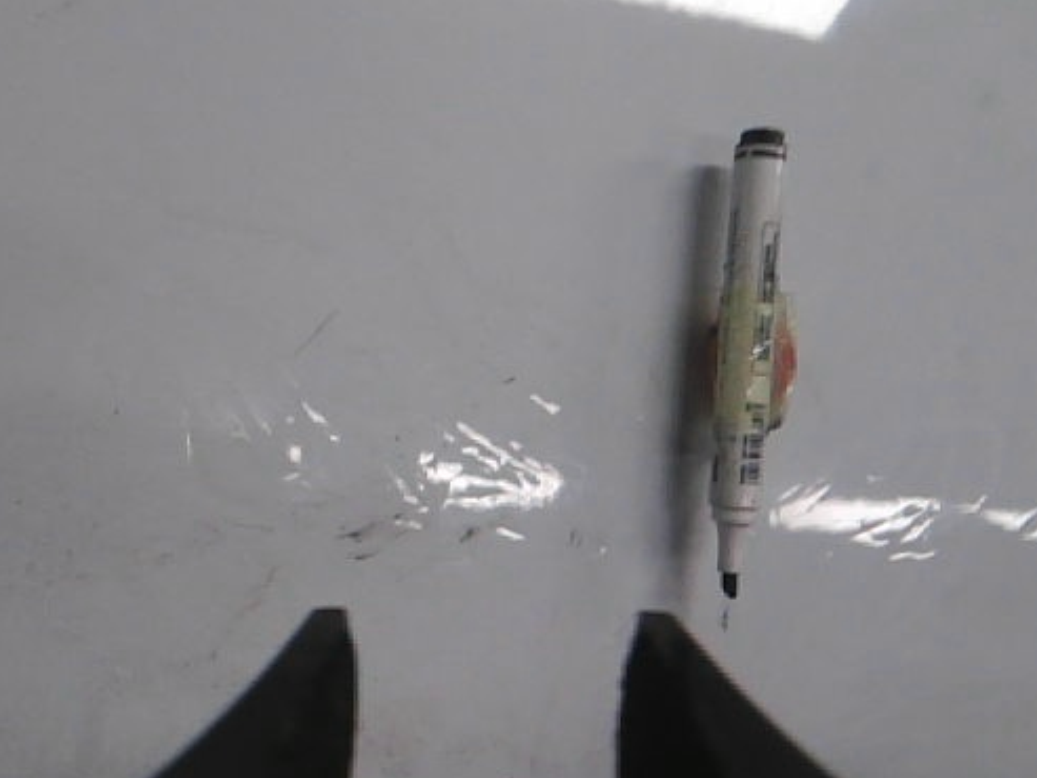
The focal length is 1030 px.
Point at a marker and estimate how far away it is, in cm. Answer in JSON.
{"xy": [756, 345], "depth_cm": 29.8}
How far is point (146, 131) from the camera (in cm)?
26.0
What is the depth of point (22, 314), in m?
0.254
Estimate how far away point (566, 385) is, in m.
0.302
